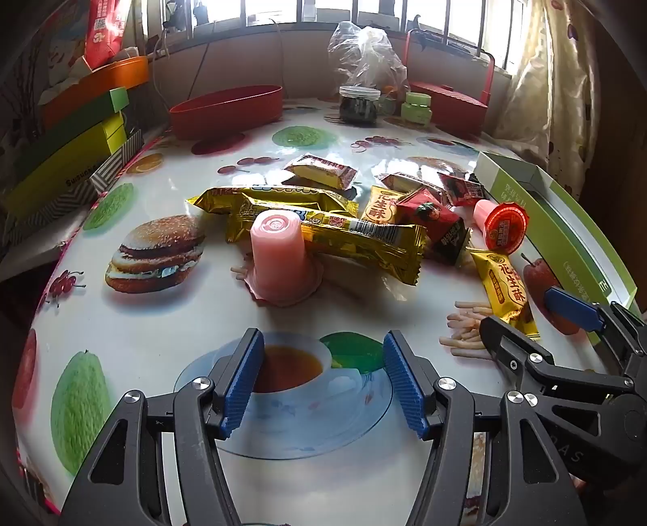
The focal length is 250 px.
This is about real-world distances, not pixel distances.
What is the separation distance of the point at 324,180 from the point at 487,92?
576 mm

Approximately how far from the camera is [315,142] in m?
0.292

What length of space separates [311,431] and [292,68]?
68.9 centimetres

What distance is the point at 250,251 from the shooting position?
166 mm

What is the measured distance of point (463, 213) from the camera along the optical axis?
0.640ft

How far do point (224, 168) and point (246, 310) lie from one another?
186mm

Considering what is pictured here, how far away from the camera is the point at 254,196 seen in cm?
17.2

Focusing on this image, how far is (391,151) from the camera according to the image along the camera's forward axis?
28.1cm

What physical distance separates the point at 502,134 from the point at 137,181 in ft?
3.182

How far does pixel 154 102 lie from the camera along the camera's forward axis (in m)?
0.412

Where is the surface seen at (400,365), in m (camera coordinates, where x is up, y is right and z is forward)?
(-0.038, 0.032, 0.092)

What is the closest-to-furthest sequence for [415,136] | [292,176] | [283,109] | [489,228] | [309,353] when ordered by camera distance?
[309,353], [489,228], [292,176], [415,136], [283,109]

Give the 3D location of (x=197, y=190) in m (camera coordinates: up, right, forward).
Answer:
(0.082, -0.124, 0.219)

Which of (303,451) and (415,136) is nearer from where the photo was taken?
(303,451)

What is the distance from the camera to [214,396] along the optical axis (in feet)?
0.229

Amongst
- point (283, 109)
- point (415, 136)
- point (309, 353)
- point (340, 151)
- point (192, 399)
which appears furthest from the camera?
point (283, 109)

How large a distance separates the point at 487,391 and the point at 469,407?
0.067 m

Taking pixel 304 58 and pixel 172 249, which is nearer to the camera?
pixel 172 249

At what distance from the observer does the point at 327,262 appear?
16.1 centimetres

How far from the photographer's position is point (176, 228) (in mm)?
181

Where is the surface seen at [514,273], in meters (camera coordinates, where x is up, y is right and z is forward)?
(-0.001, 0.132, 0.132)

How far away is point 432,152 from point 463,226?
0.197 metres

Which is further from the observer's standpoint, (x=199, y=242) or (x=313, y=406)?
(x=199, y=242)
